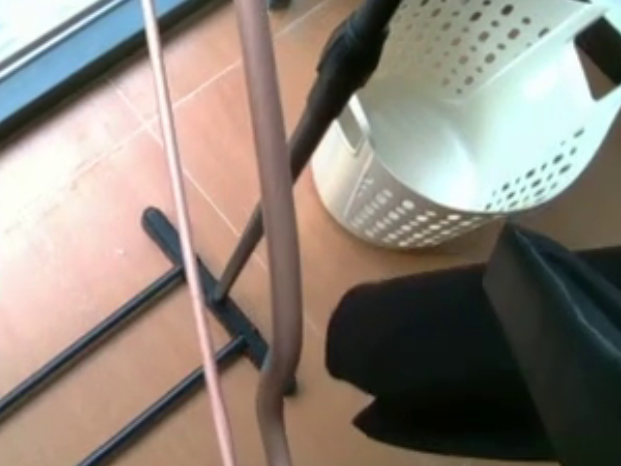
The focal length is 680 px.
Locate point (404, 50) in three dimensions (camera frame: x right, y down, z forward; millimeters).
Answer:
(144, -294, 1157)

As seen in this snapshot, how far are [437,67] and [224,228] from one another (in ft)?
1.46

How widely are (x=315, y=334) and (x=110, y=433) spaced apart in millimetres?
383

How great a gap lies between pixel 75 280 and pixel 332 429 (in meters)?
0.50

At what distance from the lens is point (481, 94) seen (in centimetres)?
121.0

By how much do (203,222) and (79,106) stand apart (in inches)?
12.07

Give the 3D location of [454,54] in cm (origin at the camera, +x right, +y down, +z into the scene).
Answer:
(22.4, -28.8, 117.2)

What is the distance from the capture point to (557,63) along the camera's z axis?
3.645ft

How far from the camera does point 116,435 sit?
1.04 metres

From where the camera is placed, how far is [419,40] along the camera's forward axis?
3.762 ft

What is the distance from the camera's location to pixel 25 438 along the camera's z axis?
3.357ft

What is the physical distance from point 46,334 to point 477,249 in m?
0.78

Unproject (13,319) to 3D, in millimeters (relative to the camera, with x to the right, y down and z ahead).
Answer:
(-497, 143, 1063)

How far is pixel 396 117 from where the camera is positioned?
4.039 feet

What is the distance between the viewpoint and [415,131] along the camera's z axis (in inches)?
48.80

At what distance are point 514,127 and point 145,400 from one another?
0.75 meters

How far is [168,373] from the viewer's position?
110.3 centimetres

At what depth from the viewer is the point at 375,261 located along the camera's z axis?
48.26 inches
